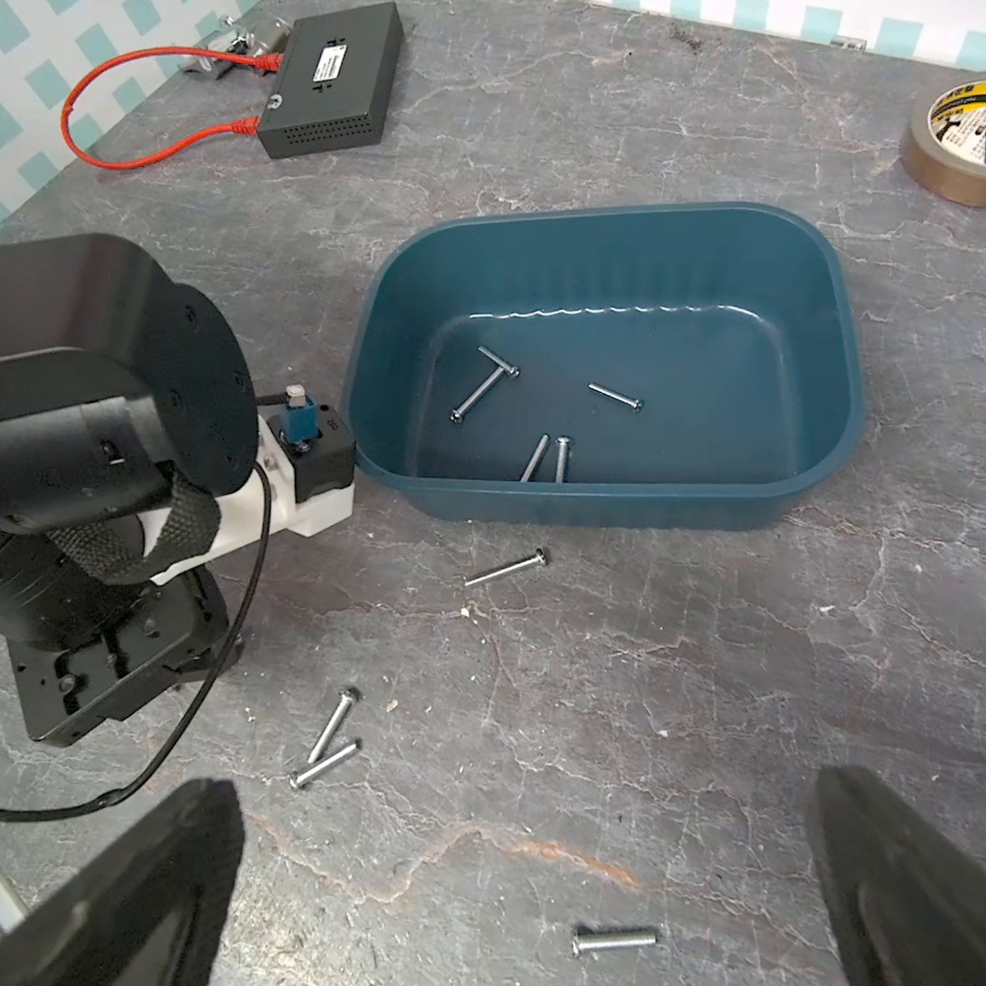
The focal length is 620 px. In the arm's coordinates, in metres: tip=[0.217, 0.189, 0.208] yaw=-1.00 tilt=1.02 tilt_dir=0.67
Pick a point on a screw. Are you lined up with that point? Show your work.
Screw: pixel (348, 694)
Spot straight below the gripper: (598, 862)
Gap right in the picture ≈ -0.120 m
Gap up in the picture ≈ 0.066 m
Picture right, in the arm's axes = (cos(yaw), sin(yaw)) = (cos(-1.00), sin(-1.00)) = (0.540, -0.841)
Picture up, in the arm's axes = (-sin(yaw), cos(yaw)) = (0.841, 0.540)
Move = gap right * picture right + gap up * picture up = -0.120 * (0.540, -0.841) + 0.066 * (0.841, 0.540) = (-0.009, 0.137) m
New position = tip + move = (0.217, 0.189) + (-0.009, 0.137) = (0.208, 0.326) m
Length of the move = sqrt((-0.009)^2 + 0.137^2) = 0.137 m
Lined up (within 0.02 m)? 0.137 >= 0.02, so no
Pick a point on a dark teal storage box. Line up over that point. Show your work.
Dark teal storage box: pixel (676, 305)
Spot straight below the gripper: (598, 862)
Gap right in the picture ≈ 0.063 m
Gap up in the picture ≈ 0.284 m
Picture right, in the arm's axes = (cos(yaw), sin(yaw)) = (cos(-1.00), sin(-1.00)) = (0.540, -0.841)
Picture up, in the arm's axes = (-sin(yaw), cos(yaw)) = (0.841, 0.540)
Move = gap right * picture right + gap up * picture up = 0.063 * (0.540, -0.841) + 0.284 * (0.841, 0.540) = (0.273, 0.100) m
New position = tip + move = (0.217, 0.189) + (0.273, 0.100) = (0.490, 0.289) m
Length of the move = sqrt(0.273^2 + 0.100^2) = 0.291 m
Lined up already (within 0.02 m)? 0.291 >= 0.02, so no
